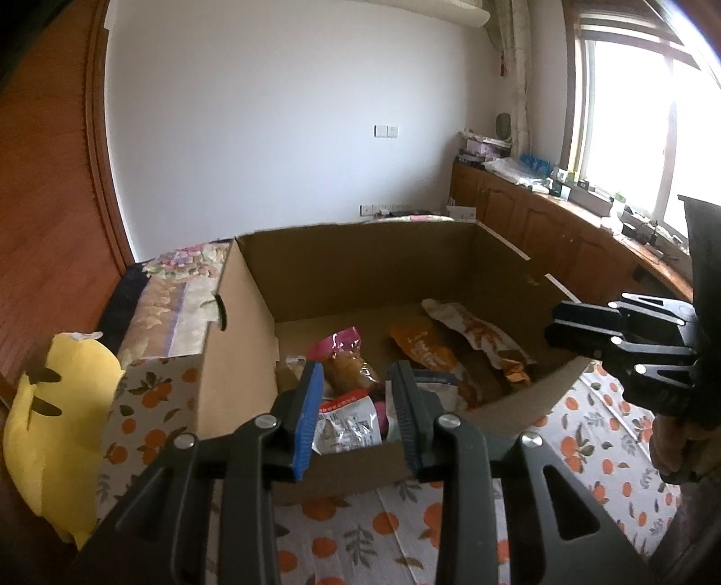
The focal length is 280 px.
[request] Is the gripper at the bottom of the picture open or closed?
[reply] The gripper is open.
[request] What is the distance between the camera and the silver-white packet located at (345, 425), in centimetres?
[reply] The depth of the silver-white packet located at (345, 425) is 20.5 cm.
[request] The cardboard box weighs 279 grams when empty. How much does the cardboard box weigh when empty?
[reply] The cardboard box weighs 279 grams when empty.
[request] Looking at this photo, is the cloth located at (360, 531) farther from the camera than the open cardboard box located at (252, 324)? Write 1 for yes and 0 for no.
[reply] 0
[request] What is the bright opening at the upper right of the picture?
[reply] It is a window.
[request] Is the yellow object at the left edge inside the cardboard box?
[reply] No, it is outside.
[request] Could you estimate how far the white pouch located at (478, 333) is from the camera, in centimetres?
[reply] The z-distance from the camera to the white pouch located at (478, 333) is 28.8 cm.
